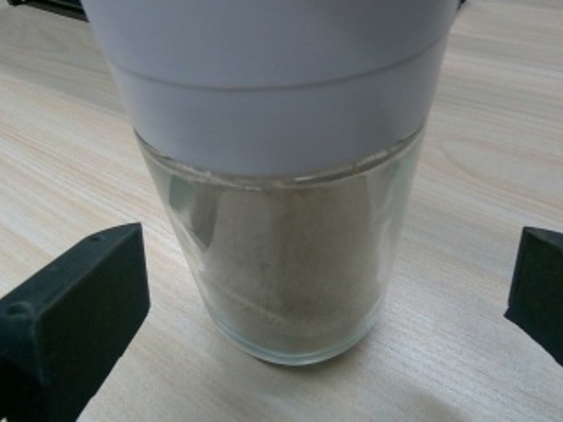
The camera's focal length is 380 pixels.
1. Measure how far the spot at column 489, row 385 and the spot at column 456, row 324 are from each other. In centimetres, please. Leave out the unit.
2.0
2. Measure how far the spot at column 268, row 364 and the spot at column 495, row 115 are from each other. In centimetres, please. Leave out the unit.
17.3
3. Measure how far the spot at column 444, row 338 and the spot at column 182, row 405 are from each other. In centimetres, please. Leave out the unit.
8.3
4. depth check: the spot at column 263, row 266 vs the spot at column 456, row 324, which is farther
spot at column 456, row 324
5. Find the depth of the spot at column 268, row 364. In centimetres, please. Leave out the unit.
11.9
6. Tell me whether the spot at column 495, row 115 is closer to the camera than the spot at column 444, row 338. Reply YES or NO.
NO
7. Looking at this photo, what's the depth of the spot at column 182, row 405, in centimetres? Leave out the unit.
11.2
